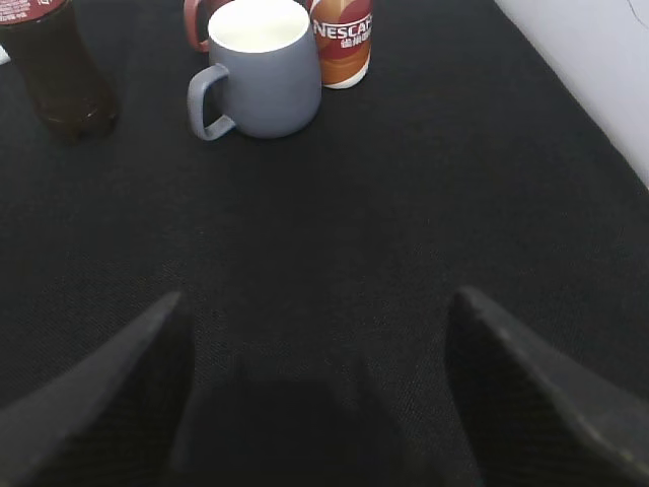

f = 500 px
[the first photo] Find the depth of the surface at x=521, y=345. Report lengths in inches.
3.4 inches
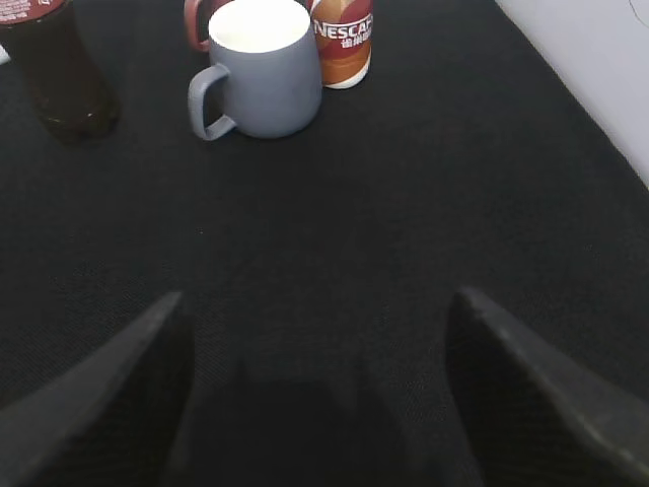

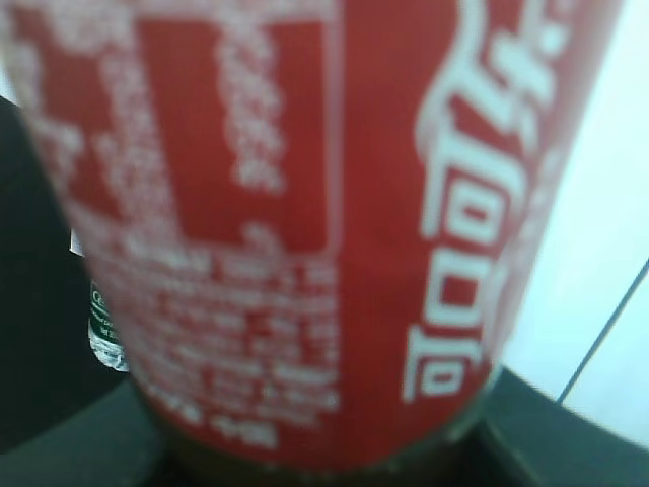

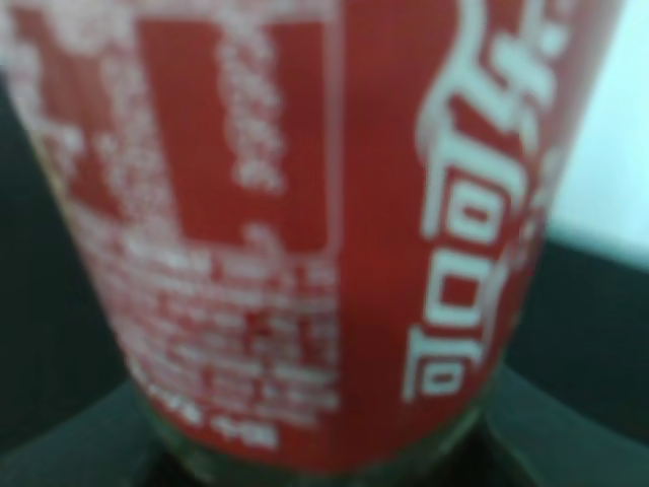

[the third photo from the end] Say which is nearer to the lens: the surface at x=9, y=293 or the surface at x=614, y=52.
the surface at x=9, y=293
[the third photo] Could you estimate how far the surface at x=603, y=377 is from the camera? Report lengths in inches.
13.0 inches
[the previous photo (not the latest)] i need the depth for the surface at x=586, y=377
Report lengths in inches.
13.0 inches
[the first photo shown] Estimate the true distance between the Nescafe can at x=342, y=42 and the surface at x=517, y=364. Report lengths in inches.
12.7 inches
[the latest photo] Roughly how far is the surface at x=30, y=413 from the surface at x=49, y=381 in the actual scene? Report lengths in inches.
0.5 inches
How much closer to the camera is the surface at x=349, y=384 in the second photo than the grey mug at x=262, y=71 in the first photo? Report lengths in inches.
2.5 inches
